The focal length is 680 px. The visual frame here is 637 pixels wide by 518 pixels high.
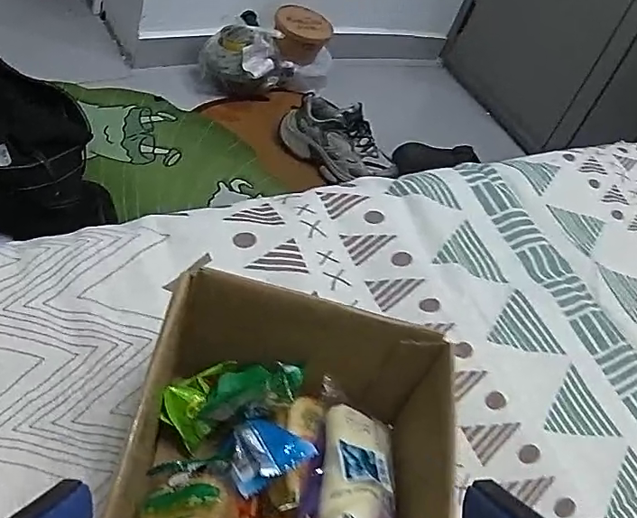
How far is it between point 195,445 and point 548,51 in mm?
1498

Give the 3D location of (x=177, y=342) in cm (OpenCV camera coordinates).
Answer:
(-7.7, 4.5, 35.9)

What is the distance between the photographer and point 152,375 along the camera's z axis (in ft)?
0.960

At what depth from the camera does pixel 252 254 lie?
48.2 cm

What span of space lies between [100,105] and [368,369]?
106.1 centimetres

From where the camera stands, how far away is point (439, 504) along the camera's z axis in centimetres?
30.4

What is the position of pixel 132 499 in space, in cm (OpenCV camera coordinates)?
(-8.6, 11.1, 28.9)

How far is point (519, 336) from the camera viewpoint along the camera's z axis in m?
0.518

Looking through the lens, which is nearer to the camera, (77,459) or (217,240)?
(77,459)

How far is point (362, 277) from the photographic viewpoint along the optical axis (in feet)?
1.679

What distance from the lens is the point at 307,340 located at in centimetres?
37.1

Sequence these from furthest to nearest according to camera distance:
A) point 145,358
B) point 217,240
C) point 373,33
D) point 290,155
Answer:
point 373,33, point 290,155, point 217,240, point 145,358

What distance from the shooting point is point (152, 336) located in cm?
41.4

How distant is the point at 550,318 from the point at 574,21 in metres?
1.201

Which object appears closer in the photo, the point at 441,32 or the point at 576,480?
the point at 576,480

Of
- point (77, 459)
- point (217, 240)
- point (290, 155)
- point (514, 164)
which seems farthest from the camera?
point (290, 155)

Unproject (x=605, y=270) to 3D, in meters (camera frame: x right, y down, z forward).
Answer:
(0.279, 0.006, 0.611)

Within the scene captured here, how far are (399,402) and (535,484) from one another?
0.388 feet

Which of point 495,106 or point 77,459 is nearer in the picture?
point 77,459

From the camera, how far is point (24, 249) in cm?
42.2

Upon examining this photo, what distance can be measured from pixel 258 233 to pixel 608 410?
307mm

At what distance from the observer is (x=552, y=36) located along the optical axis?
60.46 inches

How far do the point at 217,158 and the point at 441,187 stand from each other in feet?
2.321
